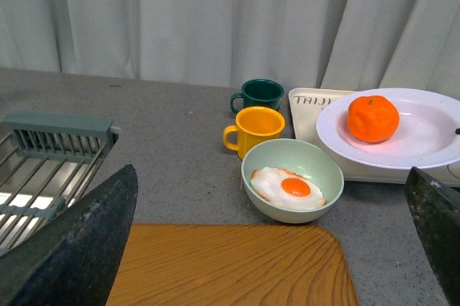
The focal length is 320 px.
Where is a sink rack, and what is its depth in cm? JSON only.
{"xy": [47, 159], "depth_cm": 60.4}
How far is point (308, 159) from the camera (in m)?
0.471
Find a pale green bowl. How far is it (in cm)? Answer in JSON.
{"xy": [302, 157], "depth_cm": 47.4}
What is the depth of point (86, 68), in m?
0.740
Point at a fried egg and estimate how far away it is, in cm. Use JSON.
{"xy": [280, 185], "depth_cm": 44.0}
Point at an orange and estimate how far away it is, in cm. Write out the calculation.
Location: (372, 117)
Edges: (373, 95), (373, 142)
Size in pixels = 142 - 95 = 47 px
Real size ≈ 6.9 cm
Depth = focal length × real size / size in pixels = 320 × 6.9 / 47 = 47.0 cm
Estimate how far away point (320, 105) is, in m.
0.674
